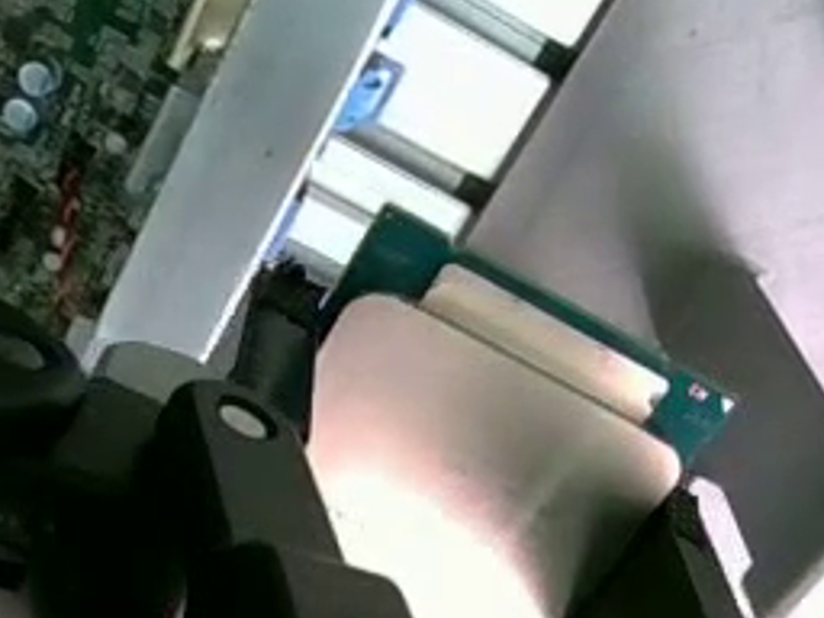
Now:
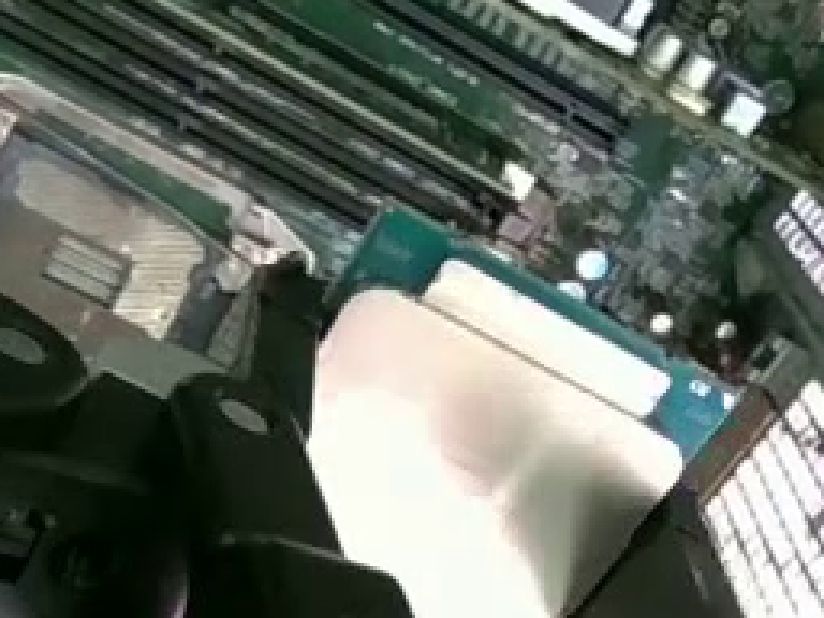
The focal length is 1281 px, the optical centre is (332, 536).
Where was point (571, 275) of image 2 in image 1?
[28, 96]
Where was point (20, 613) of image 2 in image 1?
on the gripper
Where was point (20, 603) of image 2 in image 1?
on the gripper
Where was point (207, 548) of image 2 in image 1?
on the gripper
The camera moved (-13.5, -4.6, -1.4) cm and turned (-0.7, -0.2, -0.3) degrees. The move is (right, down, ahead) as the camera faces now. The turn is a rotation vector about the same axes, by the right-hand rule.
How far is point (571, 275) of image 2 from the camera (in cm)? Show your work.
In image 1: (28, 96)
Lens distortion: small
Without the rotation = (28, 96) rotated by (0.7, 0.2, 0.3) degrees = (34, 77)
Shift in x = 34 − 571 = -537 px
Pixels from centre = 34 − 332 = -298 px
Depth = (focal length × move right − pixels from centre × move ahead) ÷ shift = (1281 × (-13.5) − (-298) × (-1.4)) ÷ (-537) = (-17293.5 − 417.2) ÷ (-537) = -17710.7 ÷ (-537) = 33.0 cm
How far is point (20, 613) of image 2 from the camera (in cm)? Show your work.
In image 1: it moves with the camera, so can't triangulate
Estimated depth ≈ 11.1 cm
